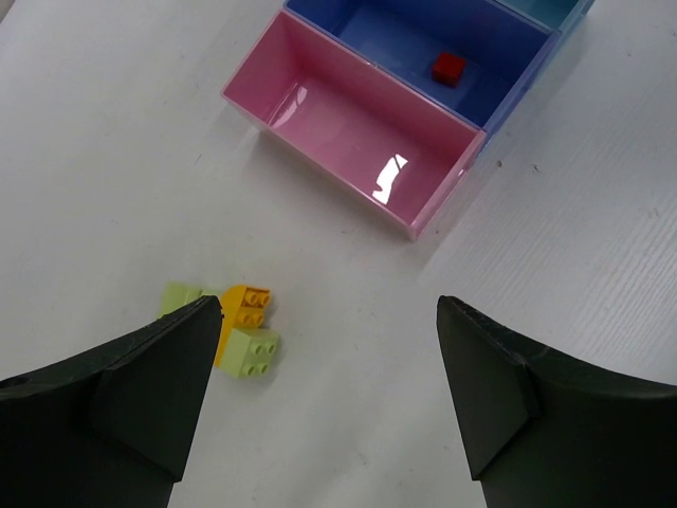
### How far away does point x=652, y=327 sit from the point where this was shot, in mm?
290 mm

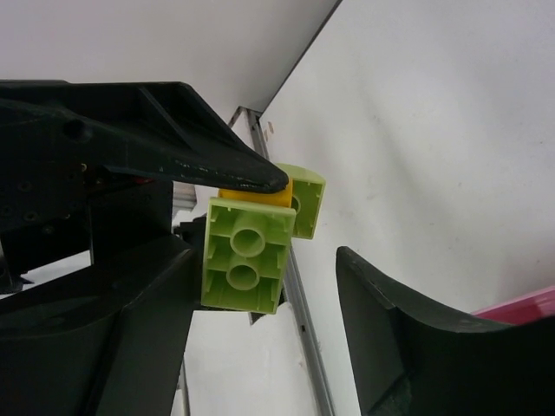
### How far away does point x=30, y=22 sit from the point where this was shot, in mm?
491 mm

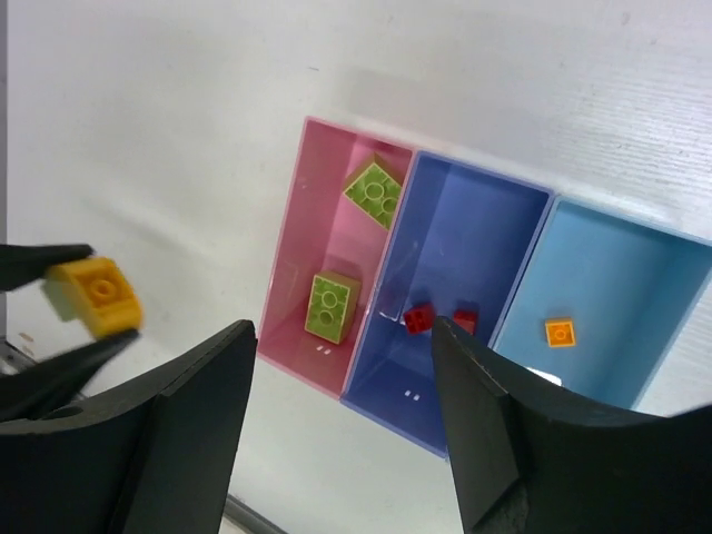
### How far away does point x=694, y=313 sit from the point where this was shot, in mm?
257 mm

